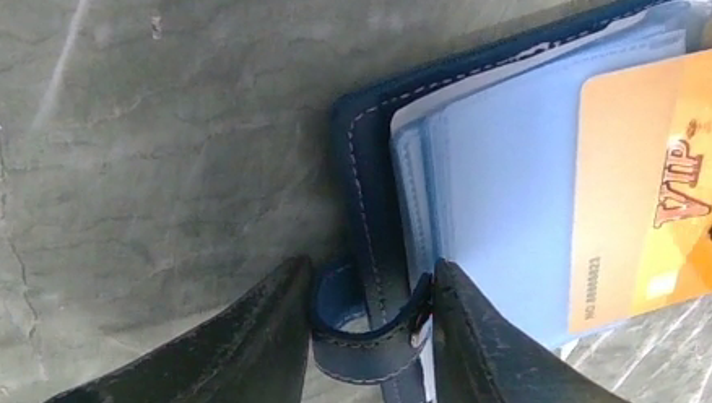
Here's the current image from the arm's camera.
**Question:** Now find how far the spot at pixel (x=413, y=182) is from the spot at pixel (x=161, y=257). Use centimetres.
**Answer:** About 5.1 cm, straight-line.

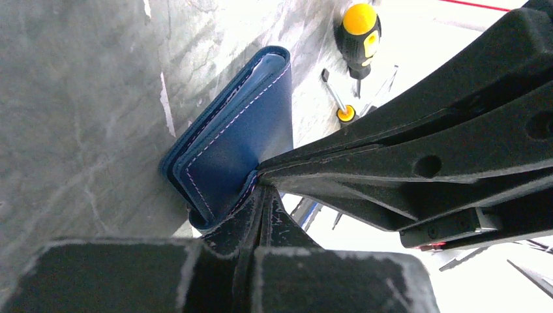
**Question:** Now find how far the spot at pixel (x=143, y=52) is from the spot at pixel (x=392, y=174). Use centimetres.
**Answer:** About 9.3 cm, straight-line.

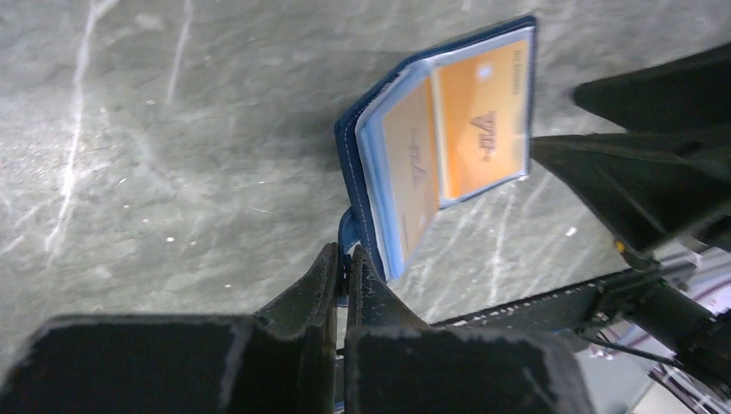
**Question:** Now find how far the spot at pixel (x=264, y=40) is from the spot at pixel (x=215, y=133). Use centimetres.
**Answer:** About 4.7 cm, straight-line.

